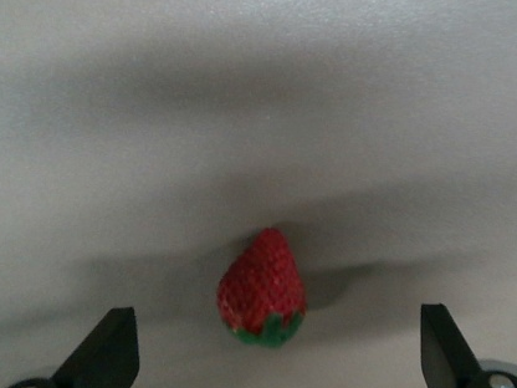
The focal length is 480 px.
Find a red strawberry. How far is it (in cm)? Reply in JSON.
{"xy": [260, 291], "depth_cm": 16.2}
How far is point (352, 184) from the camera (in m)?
0.17
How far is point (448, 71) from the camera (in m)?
0.17
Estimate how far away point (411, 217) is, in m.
0.17
